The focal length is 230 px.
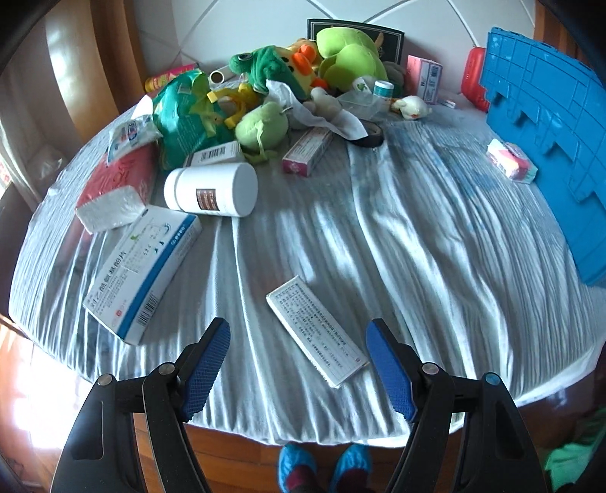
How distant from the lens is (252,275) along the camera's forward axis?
0.563 ft

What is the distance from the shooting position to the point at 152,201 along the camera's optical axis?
22.0cm

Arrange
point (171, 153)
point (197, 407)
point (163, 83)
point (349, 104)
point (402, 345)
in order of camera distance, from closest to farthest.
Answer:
point (197, 407) → point (402, 345) → point (171, 153) → point (349, 104) → point (163, 83)

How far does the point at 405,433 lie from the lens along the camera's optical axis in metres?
0.107

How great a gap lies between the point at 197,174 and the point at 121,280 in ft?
0.355

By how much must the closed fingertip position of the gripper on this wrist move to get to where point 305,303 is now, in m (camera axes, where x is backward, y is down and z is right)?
(-0.011, -0.007, 0.004)

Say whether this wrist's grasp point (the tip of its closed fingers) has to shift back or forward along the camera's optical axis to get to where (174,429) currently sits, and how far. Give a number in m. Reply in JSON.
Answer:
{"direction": "back", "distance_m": 0.086}

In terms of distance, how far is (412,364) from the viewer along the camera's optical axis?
7.4 cm

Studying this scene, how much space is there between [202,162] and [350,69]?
337mm

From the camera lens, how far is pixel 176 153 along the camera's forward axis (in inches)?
8.49

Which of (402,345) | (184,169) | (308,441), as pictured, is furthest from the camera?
(184,169)

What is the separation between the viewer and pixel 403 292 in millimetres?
158

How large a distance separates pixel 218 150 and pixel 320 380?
0.736ft

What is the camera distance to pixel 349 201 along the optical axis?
214 mm

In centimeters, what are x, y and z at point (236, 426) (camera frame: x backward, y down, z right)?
(-11.6, 10.5, -3.9)

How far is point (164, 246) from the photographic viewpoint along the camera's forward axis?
0.168 metres

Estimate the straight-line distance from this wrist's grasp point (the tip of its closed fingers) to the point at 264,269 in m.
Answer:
0.057

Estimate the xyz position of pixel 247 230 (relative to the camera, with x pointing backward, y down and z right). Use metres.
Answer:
(-0.194, -0.025, -0.043)

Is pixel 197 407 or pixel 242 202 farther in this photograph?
pixel 242 202

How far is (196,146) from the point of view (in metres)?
0.218

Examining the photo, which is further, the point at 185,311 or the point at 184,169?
the point at 184,169

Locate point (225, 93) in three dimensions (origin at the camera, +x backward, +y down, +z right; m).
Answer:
(-0.225, -0.205, -0.091)

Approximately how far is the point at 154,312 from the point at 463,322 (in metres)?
0.236

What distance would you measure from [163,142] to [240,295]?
0.201m

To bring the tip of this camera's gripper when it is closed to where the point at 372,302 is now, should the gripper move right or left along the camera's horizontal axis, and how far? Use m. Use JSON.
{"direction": "right", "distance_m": 0.053}

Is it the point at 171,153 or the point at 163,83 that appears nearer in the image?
the point at 171,153

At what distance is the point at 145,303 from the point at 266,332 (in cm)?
9.4
